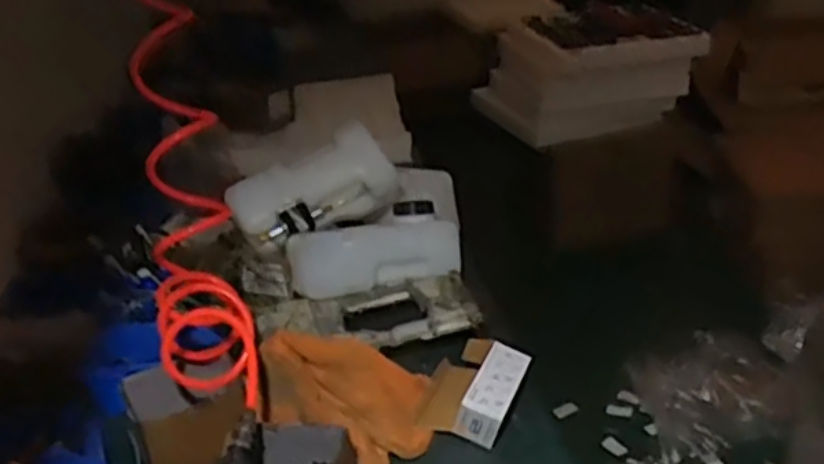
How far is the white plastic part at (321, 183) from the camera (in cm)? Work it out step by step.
Edges: (241, 230), (385, 154)
Physical size ≈ 26.5 cm
Apparent size = √((385 − 241)² + (230 − 154)²) = 163 px
Focal length ≈ 810 px
Distance = focal length × physical size / apparent size = 810 × 26.5 / 163 = 131.7 cm
